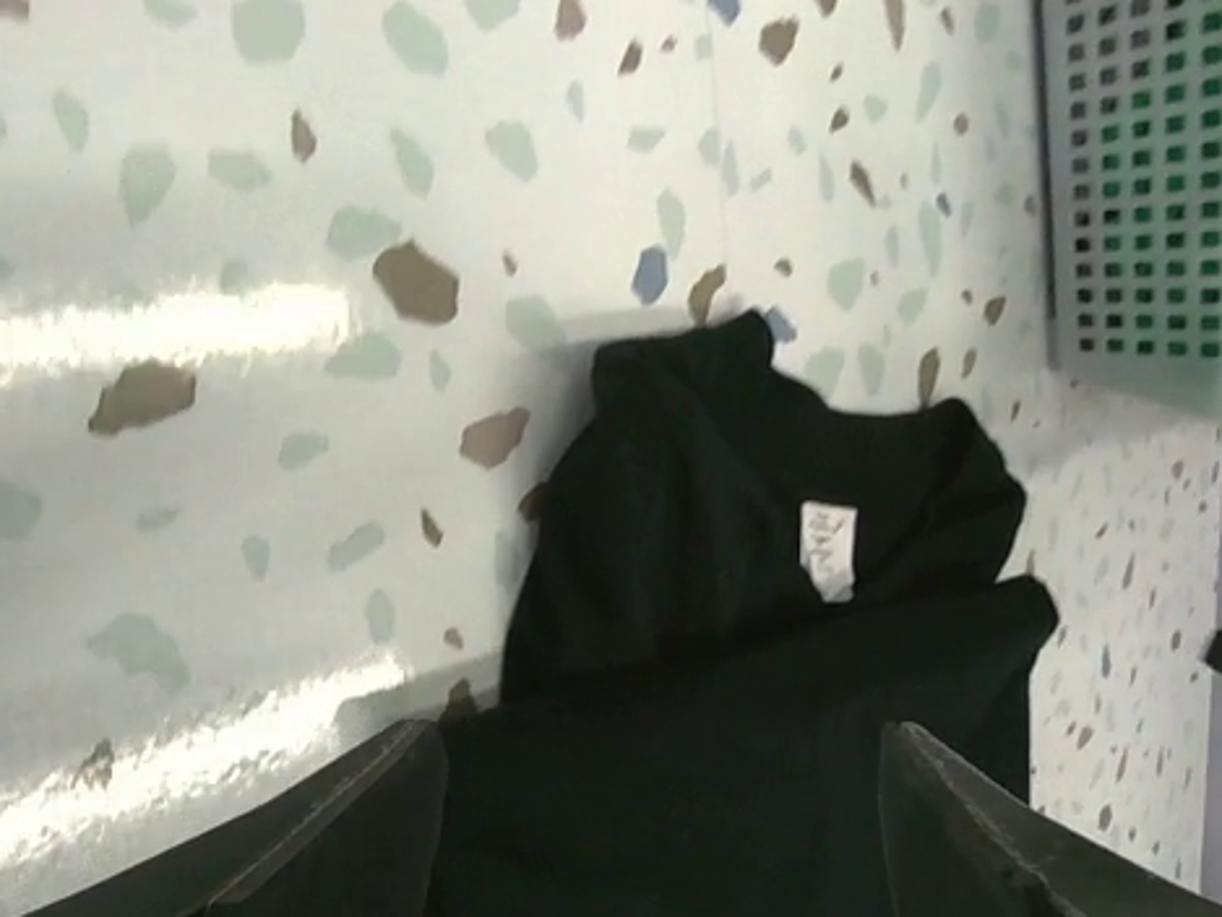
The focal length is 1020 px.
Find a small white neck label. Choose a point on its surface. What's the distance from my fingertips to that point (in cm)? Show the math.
Where the fingertips would meet: pixel (656, 741), depth ≈ 14.8 cm
Small white neck label: pixel (827, 524), depth ≈ 34.0 cm
Forward = object depth − fingertip depth = 34.0 − 14.8 = 19.2 cm
Right of the fingertips ≈ 4.6 cm
Down from the fingertips ≈ -4.1 cm
Total distance = √(forward² + right² + down²) = √(19.2² + 4.6² + (-4.1)²) = 20.2 cm
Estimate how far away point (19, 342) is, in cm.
16.3
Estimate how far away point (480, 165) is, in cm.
22.4
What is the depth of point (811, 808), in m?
0.302
